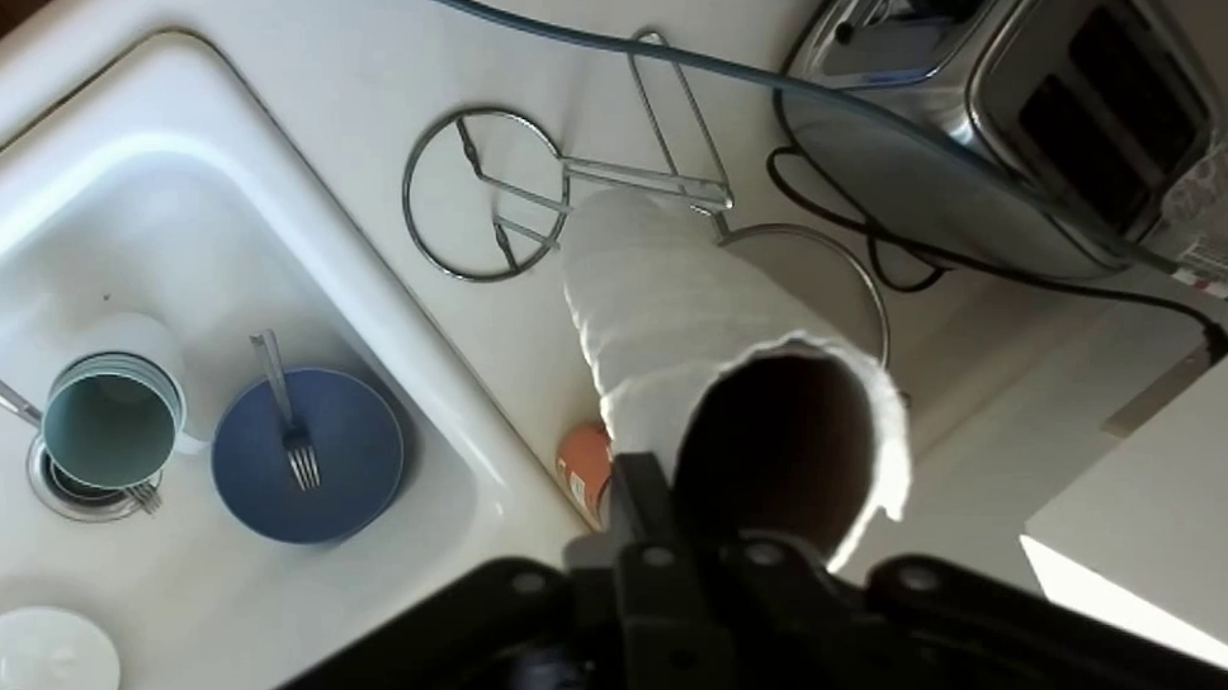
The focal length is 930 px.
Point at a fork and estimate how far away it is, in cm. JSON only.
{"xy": [296, 434], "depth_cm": 85.1}
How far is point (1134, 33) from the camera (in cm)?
57.7
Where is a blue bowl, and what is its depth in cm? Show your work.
Position in the image: (301, 516)
Endpoints: (212, 455), (404, 455)
Span in pixels = 404 − 212 = 192 px
Actual span ≈ 16.9 cm
Distance = focal length × actual span ÷ span in pixels = 930 × 16.9 ÷ 192 = 81.9 cm
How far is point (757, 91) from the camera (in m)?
0.721
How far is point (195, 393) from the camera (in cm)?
85.0
